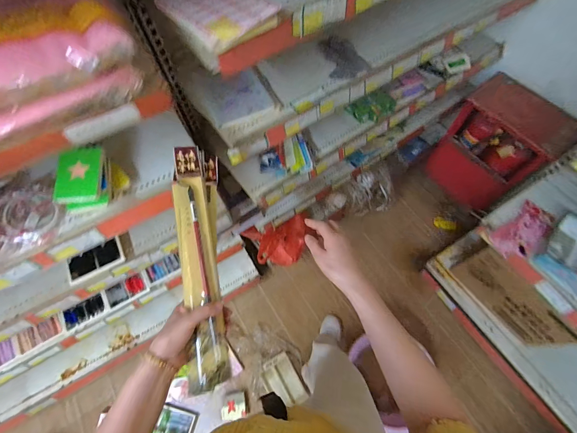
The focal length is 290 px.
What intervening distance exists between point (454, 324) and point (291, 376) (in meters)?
0.77

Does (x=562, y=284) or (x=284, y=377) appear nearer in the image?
(x=562, y=284)

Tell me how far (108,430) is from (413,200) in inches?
62.12

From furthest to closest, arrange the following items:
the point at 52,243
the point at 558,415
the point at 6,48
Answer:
the point at 558,415, the point at 52,243, the point at 6,48

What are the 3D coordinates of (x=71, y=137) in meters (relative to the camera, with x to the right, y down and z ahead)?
(-0.308, -0.112, 0.411)

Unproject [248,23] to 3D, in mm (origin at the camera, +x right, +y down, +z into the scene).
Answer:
(-58, -282, 424)

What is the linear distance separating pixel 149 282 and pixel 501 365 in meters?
1.42

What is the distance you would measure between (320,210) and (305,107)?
72.4cm

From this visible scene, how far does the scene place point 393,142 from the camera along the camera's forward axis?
1.22 m

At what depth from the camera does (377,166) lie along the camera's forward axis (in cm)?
135.7

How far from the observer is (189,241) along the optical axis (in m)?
0.46

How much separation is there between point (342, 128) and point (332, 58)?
0.779 ft

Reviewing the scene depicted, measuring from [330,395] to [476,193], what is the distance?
1.19 metres

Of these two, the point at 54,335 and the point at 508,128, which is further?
the point at 508,128

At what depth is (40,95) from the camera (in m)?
0.35

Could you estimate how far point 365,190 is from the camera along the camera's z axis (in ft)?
4.59

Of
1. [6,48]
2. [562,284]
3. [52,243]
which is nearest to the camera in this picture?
[6,48]

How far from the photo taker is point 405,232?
1.57 m

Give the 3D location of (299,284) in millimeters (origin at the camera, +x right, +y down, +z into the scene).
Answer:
(52, 336, 1432)

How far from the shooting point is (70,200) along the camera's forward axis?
0.53 m

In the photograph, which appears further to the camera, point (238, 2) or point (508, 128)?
point (508, 128)

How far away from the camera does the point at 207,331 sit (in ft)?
1.41

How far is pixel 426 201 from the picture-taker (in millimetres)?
1566
